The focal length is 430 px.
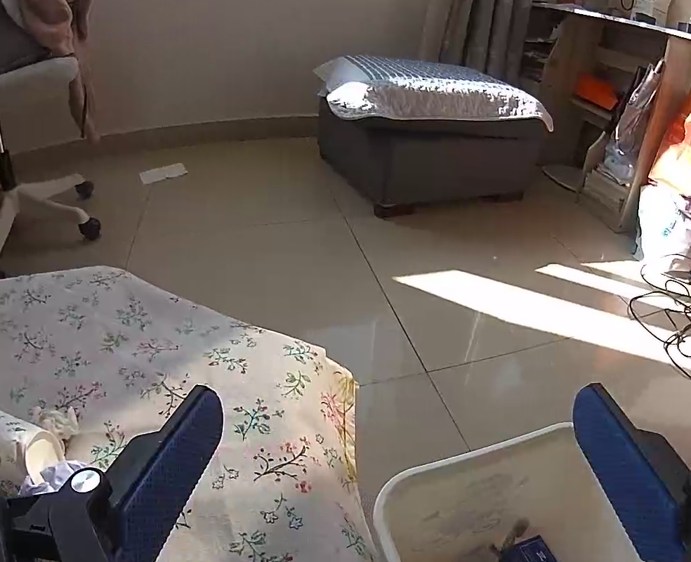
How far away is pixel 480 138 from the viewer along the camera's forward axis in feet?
3.69

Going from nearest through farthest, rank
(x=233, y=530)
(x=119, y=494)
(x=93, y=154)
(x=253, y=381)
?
(x=119, y=494) < (x=233, y=530) < (x=253, y=381) < (x=93, y=154)

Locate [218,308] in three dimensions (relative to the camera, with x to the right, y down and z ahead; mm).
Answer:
(-258, 56, 856)

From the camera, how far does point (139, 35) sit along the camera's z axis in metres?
1.37

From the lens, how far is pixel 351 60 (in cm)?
126.7

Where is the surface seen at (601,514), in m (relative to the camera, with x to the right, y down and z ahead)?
(0.229, 0.222, 0.308)

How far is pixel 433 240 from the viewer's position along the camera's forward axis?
1106 millimetres

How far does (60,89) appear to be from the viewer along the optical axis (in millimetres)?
809

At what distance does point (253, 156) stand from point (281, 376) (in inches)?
51.72

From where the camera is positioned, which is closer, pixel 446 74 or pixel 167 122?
pixel 446 74

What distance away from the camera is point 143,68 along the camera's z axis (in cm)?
145.1

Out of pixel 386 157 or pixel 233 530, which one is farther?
pixel 386 157

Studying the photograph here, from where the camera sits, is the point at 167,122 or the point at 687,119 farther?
the point at 167,122

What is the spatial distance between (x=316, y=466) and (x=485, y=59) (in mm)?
1689

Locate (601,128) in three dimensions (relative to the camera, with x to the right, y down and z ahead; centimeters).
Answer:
(101.0, -61.7, 144.0)

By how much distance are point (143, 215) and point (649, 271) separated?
1.48 meters

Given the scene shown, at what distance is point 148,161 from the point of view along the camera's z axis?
1.50 meters

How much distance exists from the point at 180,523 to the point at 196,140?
5.445ft

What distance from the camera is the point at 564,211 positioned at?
1.32 metres

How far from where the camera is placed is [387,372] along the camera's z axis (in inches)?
28.96

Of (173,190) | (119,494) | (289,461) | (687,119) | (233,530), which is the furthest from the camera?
(173,190)

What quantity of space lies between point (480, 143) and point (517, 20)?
2.518ft

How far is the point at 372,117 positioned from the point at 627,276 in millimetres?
808
